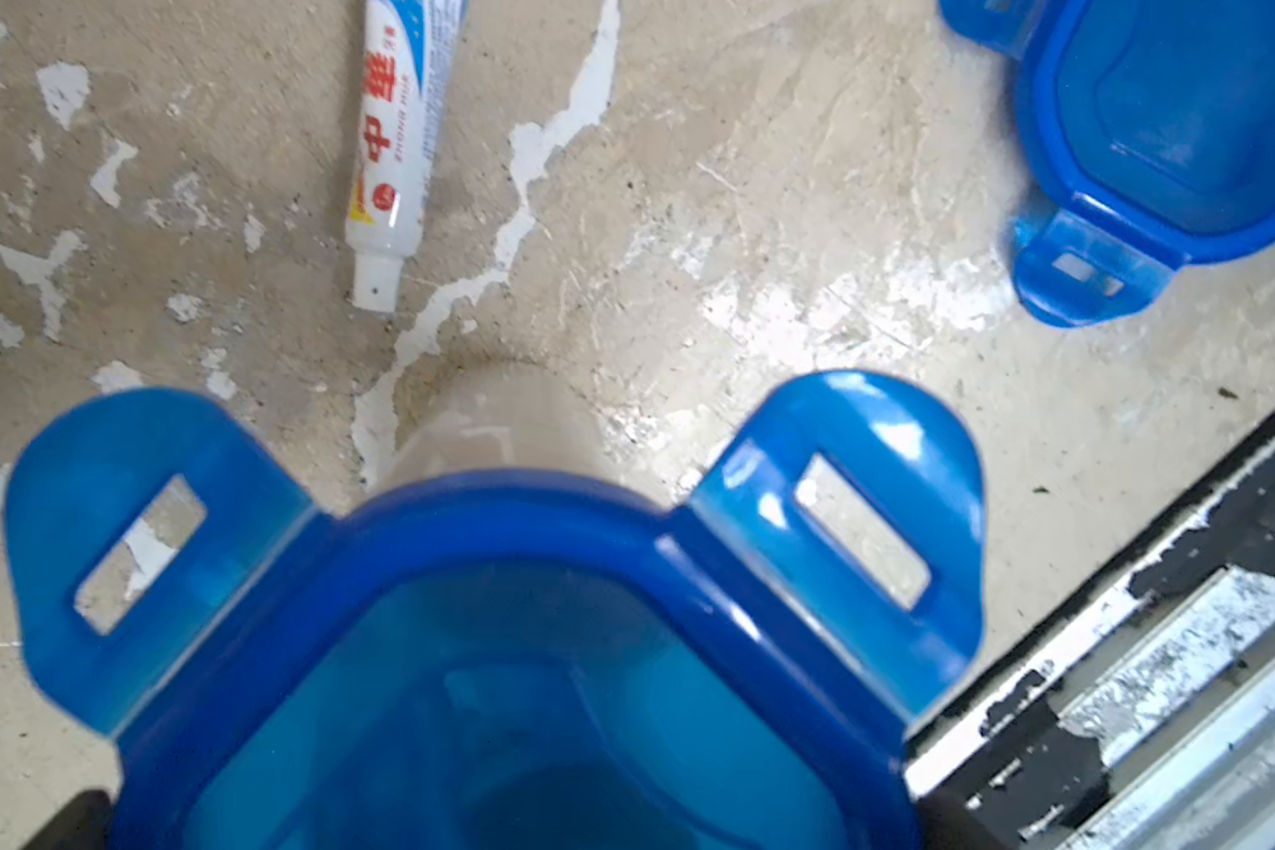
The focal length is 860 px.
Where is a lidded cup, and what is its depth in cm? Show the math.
Position in the image: (487, 614)
Opposite edges: (116, 753), (903, 753)
Apparent size = 903 - 116 = 787 px
Actual size ~ 7.8 cm
Depth = focal length * actual size / apparent size = 860 * 7.8 / 787 = 8.5 cm
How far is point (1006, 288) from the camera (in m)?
0.23
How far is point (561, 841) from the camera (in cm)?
8.6
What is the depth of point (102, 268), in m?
0.23
